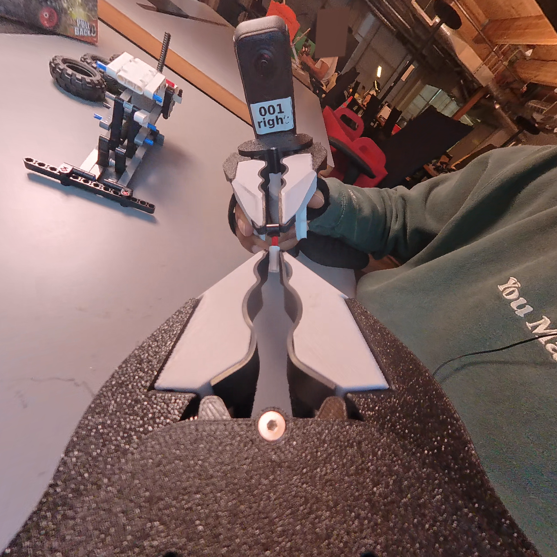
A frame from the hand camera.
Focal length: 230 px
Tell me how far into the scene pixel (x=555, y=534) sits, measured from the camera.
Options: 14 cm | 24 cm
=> 14 cm
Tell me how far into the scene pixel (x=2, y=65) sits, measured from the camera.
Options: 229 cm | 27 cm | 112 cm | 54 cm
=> 27 cm
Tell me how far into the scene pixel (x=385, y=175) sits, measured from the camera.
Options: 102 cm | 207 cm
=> 102 cm
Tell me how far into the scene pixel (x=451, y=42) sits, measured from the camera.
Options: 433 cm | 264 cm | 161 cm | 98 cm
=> 433 cm
